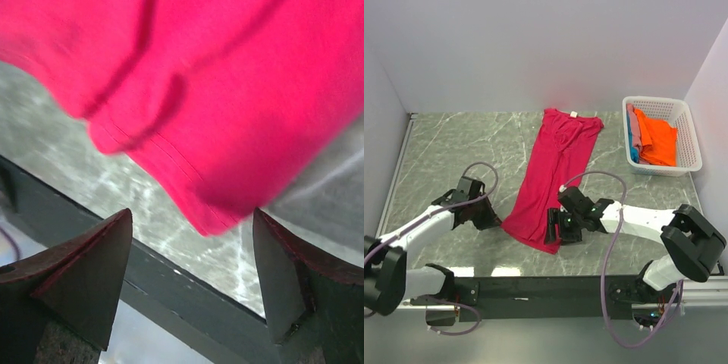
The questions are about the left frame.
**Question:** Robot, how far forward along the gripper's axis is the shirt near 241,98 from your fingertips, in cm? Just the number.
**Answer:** 2.6

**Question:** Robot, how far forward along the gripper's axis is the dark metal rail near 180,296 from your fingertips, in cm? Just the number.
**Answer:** 0.7

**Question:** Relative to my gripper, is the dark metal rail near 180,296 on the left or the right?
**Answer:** left

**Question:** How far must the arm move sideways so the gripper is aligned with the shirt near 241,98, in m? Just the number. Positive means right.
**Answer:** 0.022

